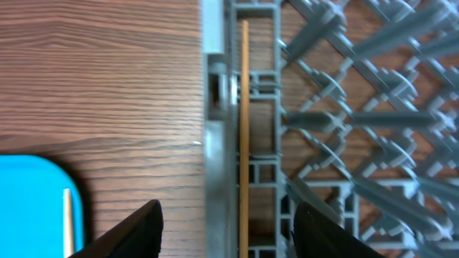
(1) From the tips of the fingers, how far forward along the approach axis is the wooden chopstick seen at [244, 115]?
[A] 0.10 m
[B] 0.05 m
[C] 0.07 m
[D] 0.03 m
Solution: [A] 0.10 m
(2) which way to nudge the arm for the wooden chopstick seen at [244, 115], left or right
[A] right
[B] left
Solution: [A] right
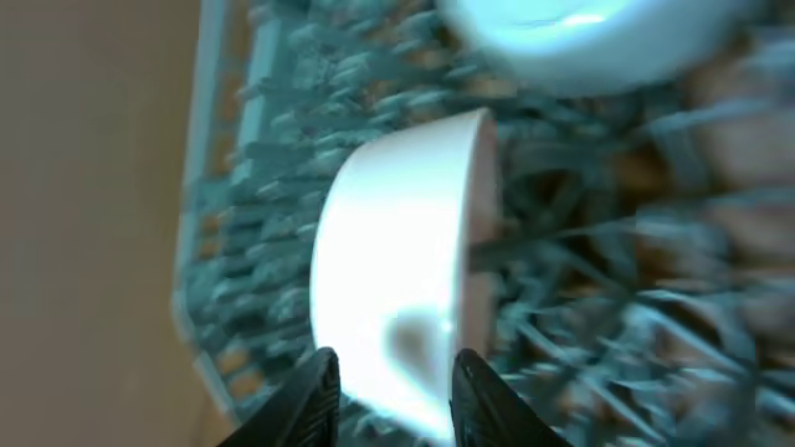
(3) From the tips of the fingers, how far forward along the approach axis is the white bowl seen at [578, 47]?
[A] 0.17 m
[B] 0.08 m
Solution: [B] 0.08 m
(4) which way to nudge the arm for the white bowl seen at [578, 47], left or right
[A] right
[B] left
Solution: [A] right
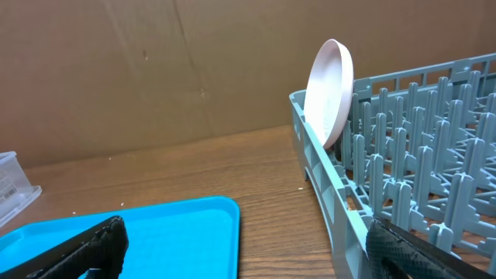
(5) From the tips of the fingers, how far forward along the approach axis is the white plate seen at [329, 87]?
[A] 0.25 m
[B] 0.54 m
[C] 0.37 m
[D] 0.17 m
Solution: [C] 0.37 m
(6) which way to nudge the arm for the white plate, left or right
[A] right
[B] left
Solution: [A] right
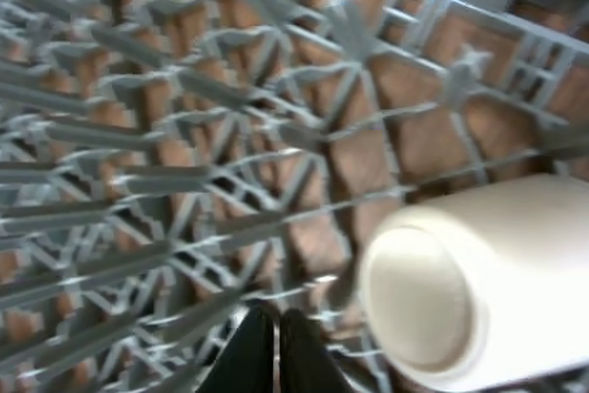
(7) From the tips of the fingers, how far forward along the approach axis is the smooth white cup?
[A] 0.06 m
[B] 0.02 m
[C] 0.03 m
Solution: [C] 0.03 m
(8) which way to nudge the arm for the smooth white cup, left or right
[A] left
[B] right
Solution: [B] right
